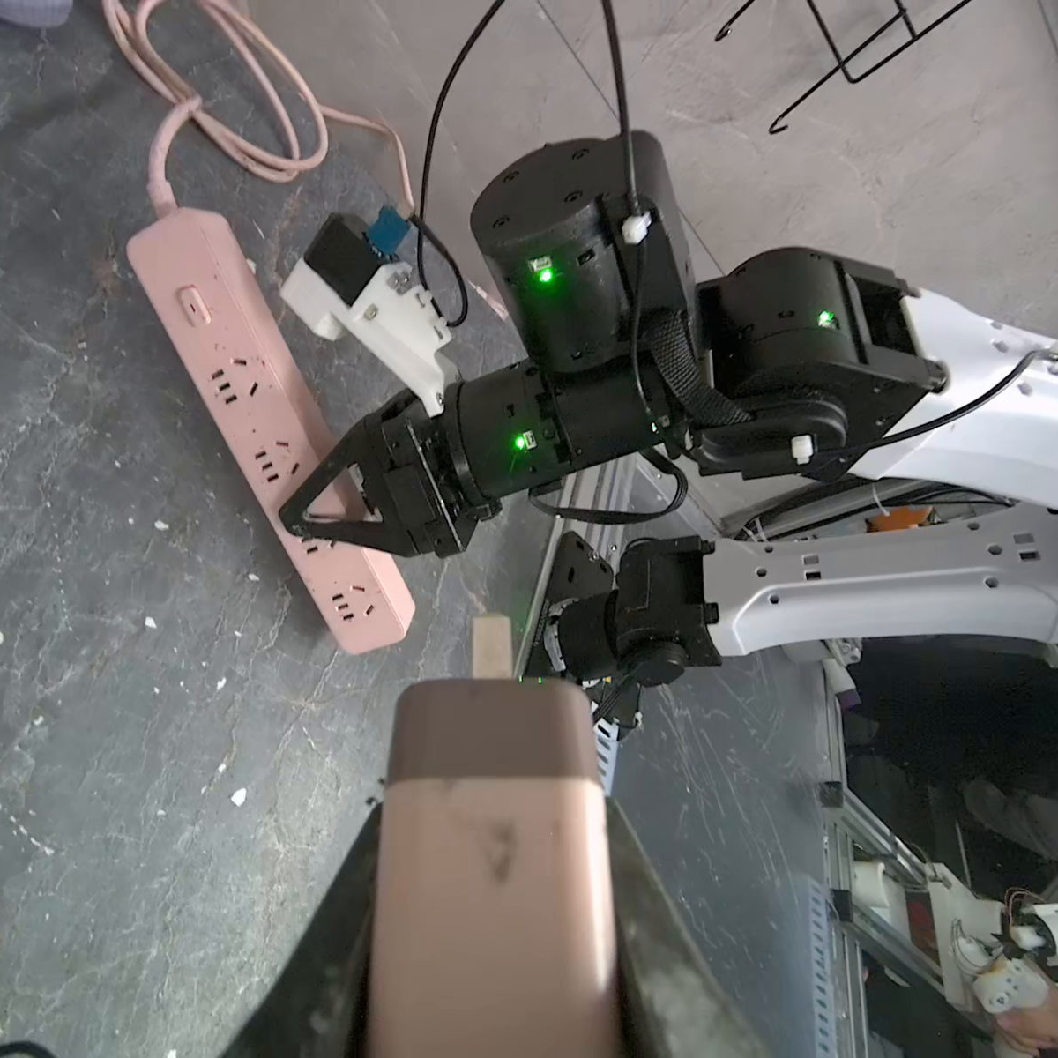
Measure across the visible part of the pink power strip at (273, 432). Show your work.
Physical span: about 4.8 cm
Edge pixels: (233, 453), (319, 409)
Span in the image = sqrt((319 - 233)^2 + (453 - 409)^2) = 97 px
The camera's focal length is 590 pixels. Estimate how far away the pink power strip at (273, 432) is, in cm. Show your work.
Distance from the camera = focal length * physical span / span in the image = 590 * 4.8 / 97 = 29.2 cm
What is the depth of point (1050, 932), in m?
0.683
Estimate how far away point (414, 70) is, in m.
0.526
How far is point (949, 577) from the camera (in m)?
0.344
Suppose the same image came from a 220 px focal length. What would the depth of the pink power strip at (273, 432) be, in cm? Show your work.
Distance from the camera = focal length * physical span / span in the image = 220 * 4.8 / 97 = 10.9 cm
